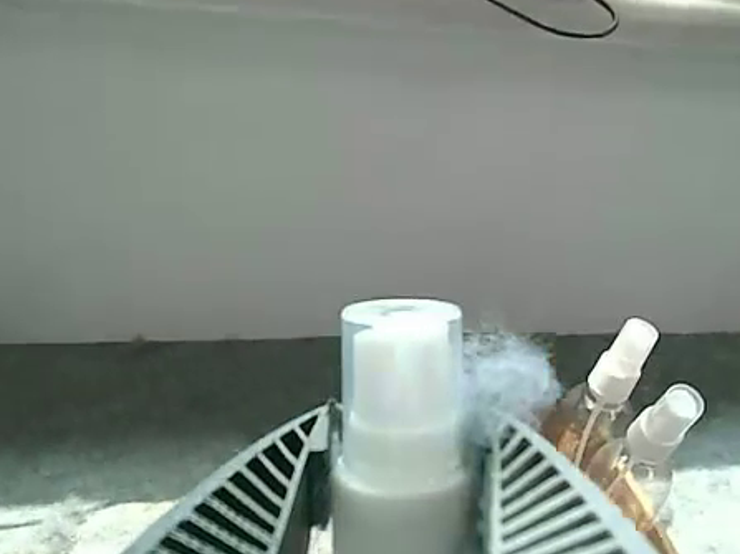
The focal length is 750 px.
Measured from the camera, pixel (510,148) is 50.2 centimetres away.
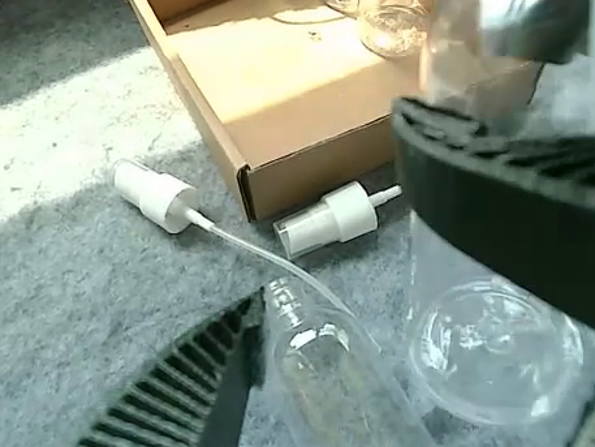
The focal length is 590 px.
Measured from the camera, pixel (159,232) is 26.9 centimetres away.
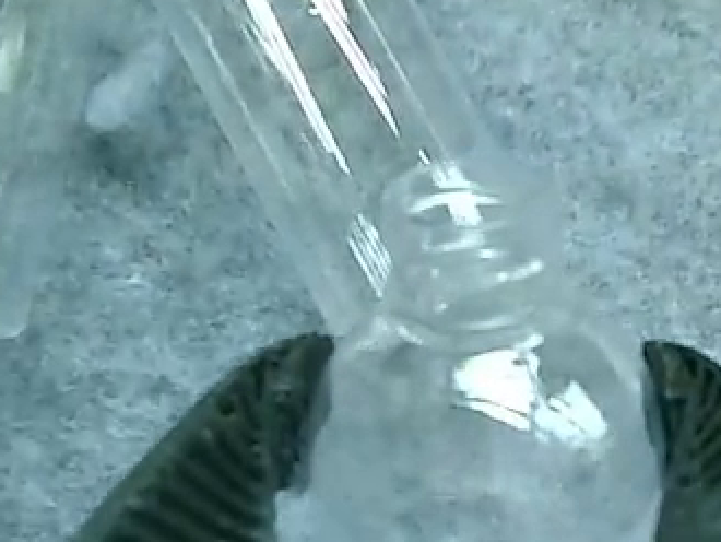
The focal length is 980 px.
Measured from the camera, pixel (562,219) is 19.8 centimetres away.
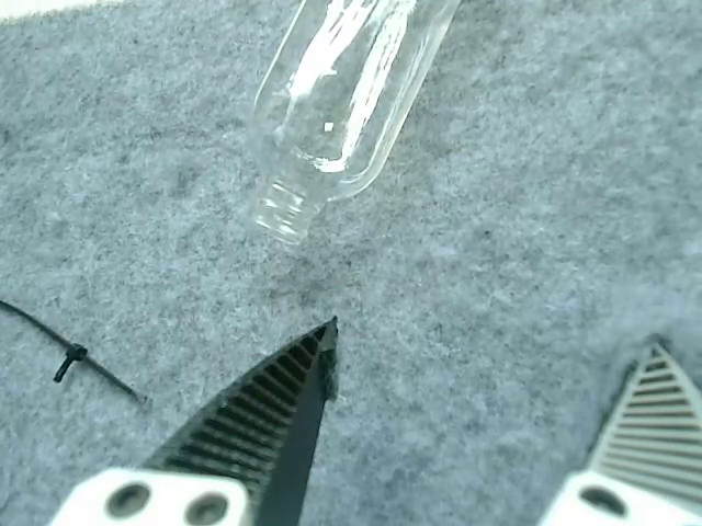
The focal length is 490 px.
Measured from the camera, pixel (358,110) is 16.8 centimetres away.
